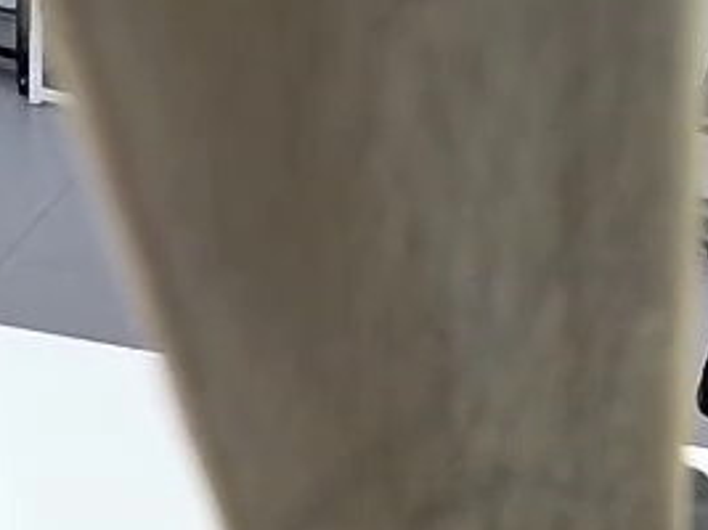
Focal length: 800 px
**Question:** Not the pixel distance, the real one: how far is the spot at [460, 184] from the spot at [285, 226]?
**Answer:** Just about 10 millimetres.

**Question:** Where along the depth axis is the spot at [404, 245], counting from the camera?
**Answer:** 46 millimetres or so.

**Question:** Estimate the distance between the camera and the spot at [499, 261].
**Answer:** Depth: 45 millimetres.

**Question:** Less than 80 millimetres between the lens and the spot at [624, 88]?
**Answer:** yes

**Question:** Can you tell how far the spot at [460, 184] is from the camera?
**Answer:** Around 45 millimetres.

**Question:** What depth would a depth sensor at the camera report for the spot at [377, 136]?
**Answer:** Its depth is about 45 millimetres.

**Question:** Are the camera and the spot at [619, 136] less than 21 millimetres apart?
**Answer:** no

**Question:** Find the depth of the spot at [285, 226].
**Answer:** The depth is 46 millimetres.

